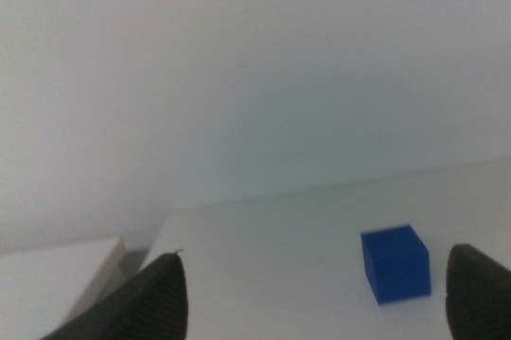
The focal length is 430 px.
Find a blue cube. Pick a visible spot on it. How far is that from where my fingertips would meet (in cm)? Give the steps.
Where the fingertips would meet: at (316, 281), depth ≈ 11.9 cm
Blue cube: at (396, 253), depth ≈ 38.0 cm
Forward = object depth - fingertip depth = 38.0 - 11.9 = 26.1 cm
Right of the fingertips ≈ 7.9 cm
Down from the fingertips ≈ 4.3 cm
Straight-line distance = sqrt(forward^2 + right^2 + down^2) = sqrt(26.1^2 + 7.9^2 + 4.3^2) = 27.6 cm
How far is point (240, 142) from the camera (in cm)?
62.1
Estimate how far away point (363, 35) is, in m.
0.57
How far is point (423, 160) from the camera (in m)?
0.64
